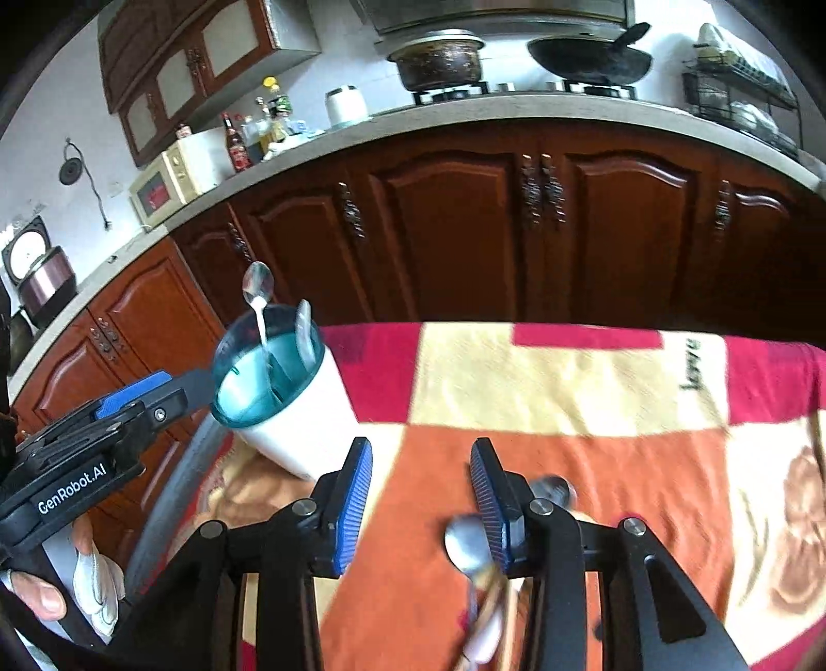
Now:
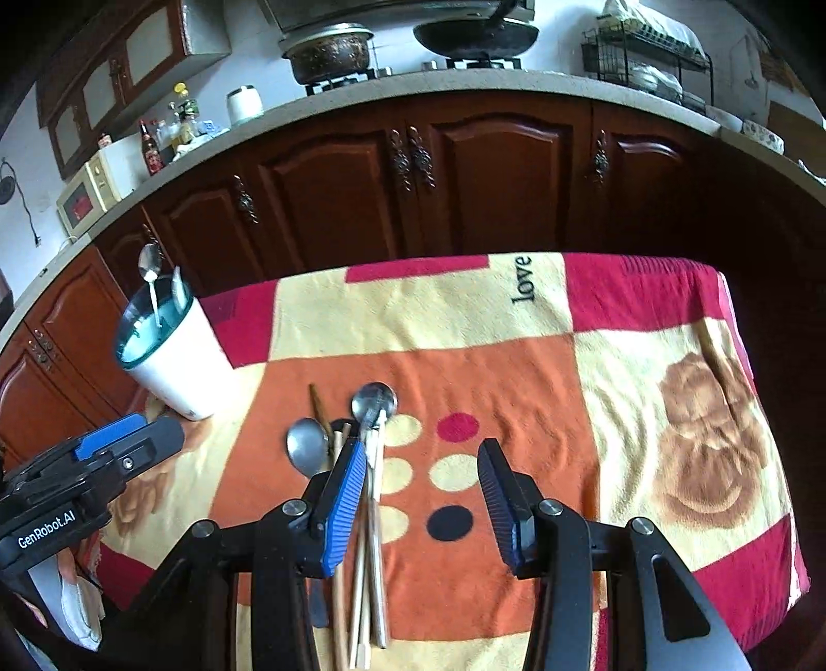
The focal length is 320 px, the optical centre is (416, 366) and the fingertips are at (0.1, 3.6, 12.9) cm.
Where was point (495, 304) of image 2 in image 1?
[665, 390]
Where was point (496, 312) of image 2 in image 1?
[665, 399]
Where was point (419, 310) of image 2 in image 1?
[594, 390]
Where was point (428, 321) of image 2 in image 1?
[602, 403]
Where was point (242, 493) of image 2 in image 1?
[380, 586]
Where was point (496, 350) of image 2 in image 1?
[663, 442]
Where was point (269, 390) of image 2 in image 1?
[410, 462]
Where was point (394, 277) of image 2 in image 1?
[569, 347]
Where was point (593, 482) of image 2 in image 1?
[728, 582]
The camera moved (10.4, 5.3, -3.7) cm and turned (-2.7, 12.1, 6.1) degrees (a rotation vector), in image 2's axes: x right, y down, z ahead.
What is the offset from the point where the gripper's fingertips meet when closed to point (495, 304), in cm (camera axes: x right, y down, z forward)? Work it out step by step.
Match in image 1: (665, 390)
Lens distortion: too large to triangulate
Depth by eye ≈ 31.6 cm
Right of the camera ≈ 8.2 cm
Down from the camera ≈ -6.4 cm
From the fingertips = (right, down, depth) − fingertips = (8.2, -6.4, 31.6) − (0.1, 3.6, 12.9) = (8.1, -10.0, 18.7) cm
Between the fingers? no
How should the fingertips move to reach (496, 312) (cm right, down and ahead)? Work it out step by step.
Match in image 1: (665, 399)
Lens distortion: too large to triangulate
Depth by eye ≈ 31.5 cm
Right of the camera ≈ 8.2 cm
Down from the camera ≈ -5.6 cm
From the fingertips = (right, down, depth) − fingertips = (8.2, -5.6, 31.5) − (0.1, 3.6, 12.9) = (8.1, -9.2, 18.6) cm
Between the fingers? no
